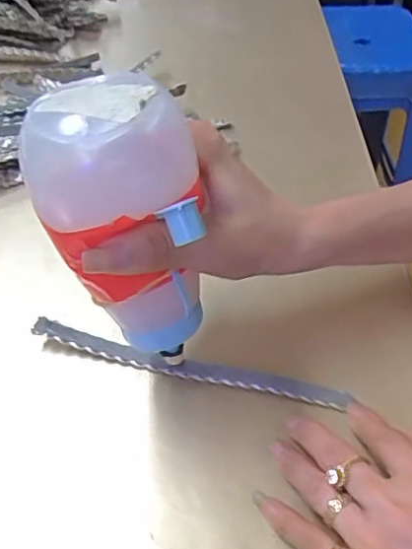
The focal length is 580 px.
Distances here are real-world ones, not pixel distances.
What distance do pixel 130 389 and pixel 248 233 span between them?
121 mm

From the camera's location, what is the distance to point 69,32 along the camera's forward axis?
1.973 feet

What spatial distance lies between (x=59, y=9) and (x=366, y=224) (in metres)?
0.437

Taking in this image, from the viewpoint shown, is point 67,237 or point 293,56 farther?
point 293,56

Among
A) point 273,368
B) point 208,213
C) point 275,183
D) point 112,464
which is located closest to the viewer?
point 208,213

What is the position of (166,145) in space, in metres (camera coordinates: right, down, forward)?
(-0.016, -0.051, 0.240)

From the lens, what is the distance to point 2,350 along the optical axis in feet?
1.173

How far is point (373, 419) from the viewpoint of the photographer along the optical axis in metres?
0.302

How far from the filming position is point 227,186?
0.283 meters

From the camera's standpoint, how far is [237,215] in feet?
0.925

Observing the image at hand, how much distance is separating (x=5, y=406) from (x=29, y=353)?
0.037 m

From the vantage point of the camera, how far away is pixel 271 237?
0.292m

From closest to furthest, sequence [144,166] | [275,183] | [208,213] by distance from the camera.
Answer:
[144,166]
[208,213]
[275,183]

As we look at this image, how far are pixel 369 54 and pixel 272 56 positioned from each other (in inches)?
24.98

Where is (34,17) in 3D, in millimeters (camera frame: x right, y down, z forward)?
(-160, -239, 579)

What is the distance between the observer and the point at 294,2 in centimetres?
65.5

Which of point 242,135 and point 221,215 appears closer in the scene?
point 221,215

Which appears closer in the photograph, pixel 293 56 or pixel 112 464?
pixel 112 464

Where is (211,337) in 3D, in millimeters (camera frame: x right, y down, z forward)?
(4, 39, 346)

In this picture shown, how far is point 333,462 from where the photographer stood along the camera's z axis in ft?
0.863

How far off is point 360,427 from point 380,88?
37.66 inches

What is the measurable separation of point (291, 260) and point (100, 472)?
0.505 ft

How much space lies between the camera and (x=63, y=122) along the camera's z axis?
0.737 ft
